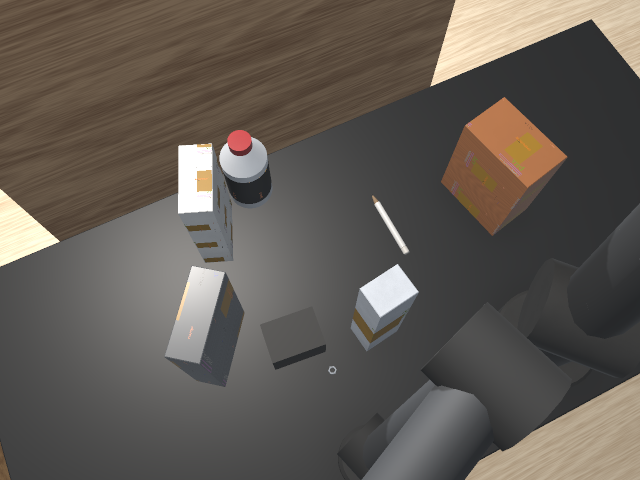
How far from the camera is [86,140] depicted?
1.20m

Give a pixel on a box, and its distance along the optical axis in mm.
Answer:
[206, 327], 609 mm

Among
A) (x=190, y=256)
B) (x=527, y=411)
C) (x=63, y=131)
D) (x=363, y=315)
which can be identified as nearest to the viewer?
(x=527, y=411)

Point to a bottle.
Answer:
(246, 170)

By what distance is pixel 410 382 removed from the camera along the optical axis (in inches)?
30.01

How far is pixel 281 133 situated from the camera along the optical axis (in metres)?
1.52

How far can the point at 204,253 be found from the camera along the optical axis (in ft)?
2.58

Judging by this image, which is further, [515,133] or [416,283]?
[416,283]

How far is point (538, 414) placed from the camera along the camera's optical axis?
1.051ft

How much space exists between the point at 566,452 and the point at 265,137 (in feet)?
3.36

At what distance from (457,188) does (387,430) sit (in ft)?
1.42

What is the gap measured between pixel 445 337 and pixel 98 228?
1.655 feet

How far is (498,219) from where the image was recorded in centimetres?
79.3

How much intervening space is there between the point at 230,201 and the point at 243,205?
19 millimetres

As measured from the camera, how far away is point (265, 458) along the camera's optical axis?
0.73 metres

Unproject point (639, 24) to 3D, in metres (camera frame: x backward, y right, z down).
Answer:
(-1.766, 0.953, -0.643)

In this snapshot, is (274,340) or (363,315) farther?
(274,340)

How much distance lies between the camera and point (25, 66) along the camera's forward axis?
3.188ft

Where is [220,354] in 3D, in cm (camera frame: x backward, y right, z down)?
(-68.8, -11.6, 13.3)
